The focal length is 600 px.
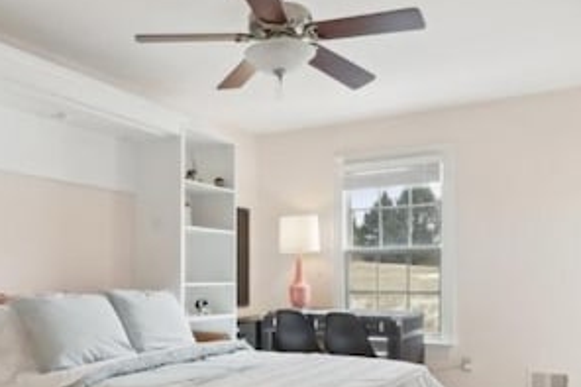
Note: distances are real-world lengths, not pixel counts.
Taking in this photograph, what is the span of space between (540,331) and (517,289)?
1.20ft

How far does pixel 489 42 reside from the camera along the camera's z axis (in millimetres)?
3907

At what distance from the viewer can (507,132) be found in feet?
16.5

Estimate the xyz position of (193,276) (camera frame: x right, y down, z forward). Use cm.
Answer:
(-80, 68, 484)

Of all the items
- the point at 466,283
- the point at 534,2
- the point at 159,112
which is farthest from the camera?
the point at 466,283

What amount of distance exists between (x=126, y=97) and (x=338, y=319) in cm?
226

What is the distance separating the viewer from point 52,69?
11.5 ft

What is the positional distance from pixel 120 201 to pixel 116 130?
514 millimetres

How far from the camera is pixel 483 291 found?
495 centimetres

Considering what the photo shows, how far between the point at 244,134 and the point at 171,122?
1.75 meters

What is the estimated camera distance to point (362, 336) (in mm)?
4541

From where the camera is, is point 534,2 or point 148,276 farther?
point 148,276

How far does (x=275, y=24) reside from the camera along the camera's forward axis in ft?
9.21

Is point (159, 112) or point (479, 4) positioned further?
point (159, 112)

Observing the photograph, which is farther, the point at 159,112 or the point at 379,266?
the point at 379,266

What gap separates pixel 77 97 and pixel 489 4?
236cm

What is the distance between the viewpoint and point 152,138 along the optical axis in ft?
14.5

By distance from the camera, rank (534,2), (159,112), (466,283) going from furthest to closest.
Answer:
1. (466,283)
2. (159,112)
3. (534,2)

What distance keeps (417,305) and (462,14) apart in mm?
2620

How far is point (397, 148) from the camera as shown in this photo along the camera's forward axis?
547cm

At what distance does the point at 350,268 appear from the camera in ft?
18.4

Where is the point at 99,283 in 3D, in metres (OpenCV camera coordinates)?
(-1.33, 0.63, 4.09)

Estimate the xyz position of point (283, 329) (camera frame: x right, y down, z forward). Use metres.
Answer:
(-0.06, 1.13, 4.89)
